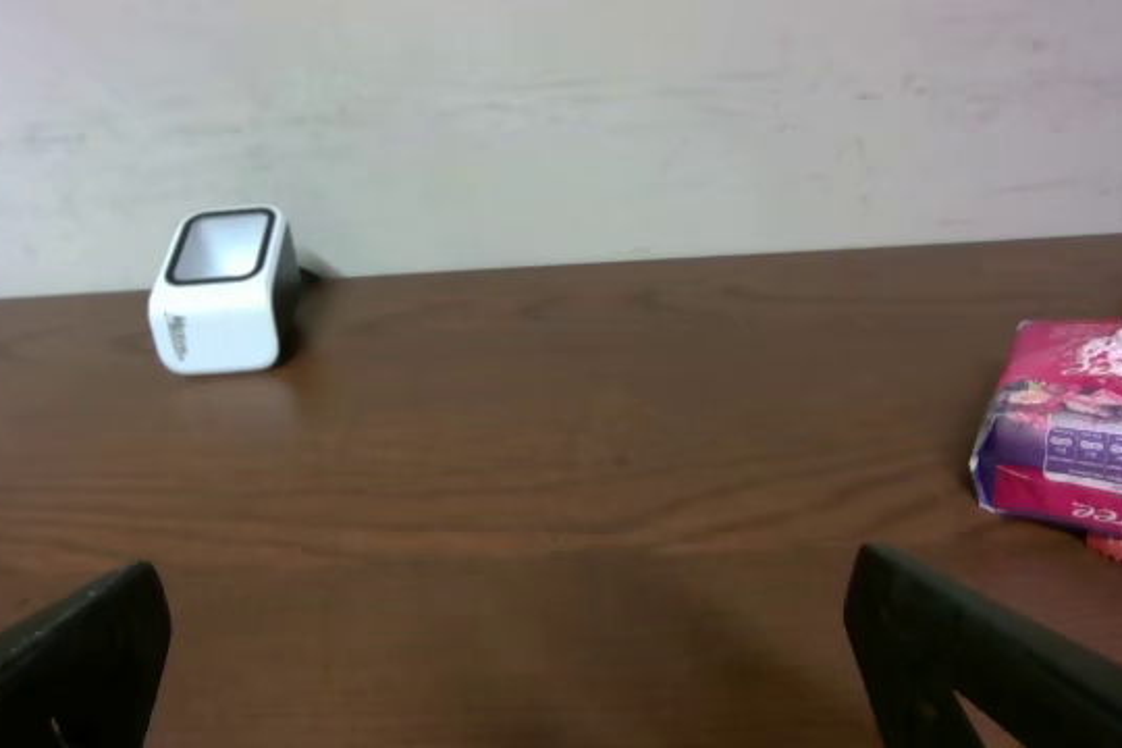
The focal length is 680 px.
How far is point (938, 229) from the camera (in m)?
0.596
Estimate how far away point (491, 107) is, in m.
0.547
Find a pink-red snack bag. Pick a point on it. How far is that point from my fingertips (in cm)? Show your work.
Where the fingertips would meet: pixel (493, 618), depth ~ 9.5 cm
Pink-red snack bag: pixel (1066, 466), depth ~ 29.3 cm
Forward = object depth - fingertip depth = 29.3 - 9.5 = 19.8 cm
Right of the fingertips ~ 25.1 cm
Down from the fingertips ~ 0.7 cm
Distance = sqrt(forward**2 + right**2 + down**2) = sqrt(19.8**2 + 25.1**2 + 0.7**2) = 32.0 cm
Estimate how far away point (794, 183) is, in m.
0.577
